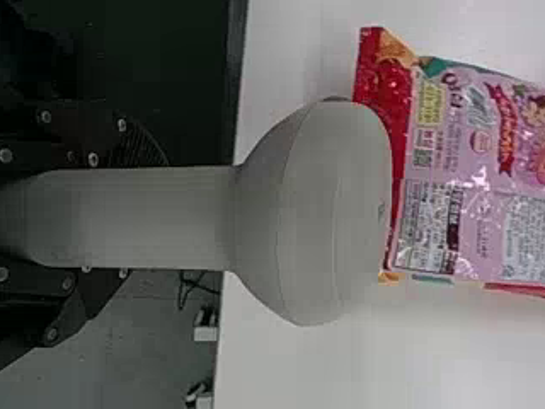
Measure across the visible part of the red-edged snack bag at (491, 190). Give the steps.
Physical size: about 13.7 cm
Edge pixels: (480, 282), (505, 75)
Size in pixels = sqrt((505 - 480)^2 + (282 - 75)^2) = 209 px
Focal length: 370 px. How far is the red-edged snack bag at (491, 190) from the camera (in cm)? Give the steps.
Distance from the camera = focal length * physical size / size in pixels = 370 * 13.7 / 209 = 24.3 cm
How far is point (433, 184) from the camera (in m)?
0.227
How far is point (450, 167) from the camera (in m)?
0.227
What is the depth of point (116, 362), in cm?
90.6
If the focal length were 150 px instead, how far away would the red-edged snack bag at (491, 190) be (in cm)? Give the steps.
Distance from the camera = focal length * physical size / size in pixels = 150 * 13.7 / 209 = 9.8 cm
